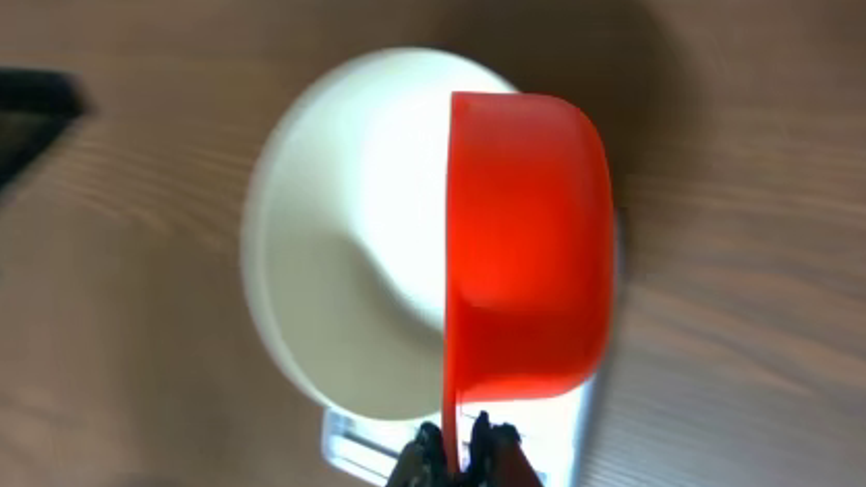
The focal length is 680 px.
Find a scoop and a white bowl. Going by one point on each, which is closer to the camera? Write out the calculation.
Scoop: at (527, 307), depth ≈ 9.7 cm
White bowl: at (344, 239), depth ≈ 37.2 cm
Comparison: 9.7 < 37.2
Answer: scoop
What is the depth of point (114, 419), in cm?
55.3
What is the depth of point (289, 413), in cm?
45.6
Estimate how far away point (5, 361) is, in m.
0.646
